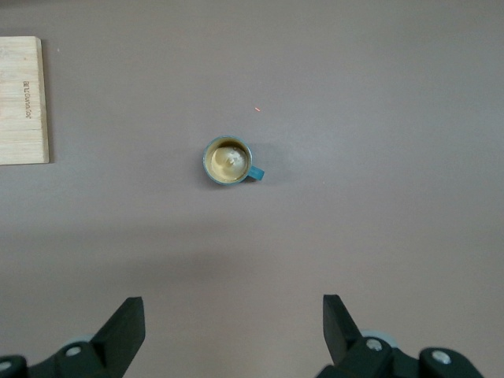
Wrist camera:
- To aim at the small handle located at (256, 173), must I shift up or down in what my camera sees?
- up
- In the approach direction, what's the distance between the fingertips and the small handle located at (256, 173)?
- 0.419m
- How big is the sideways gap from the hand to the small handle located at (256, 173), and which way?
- right 0.019m
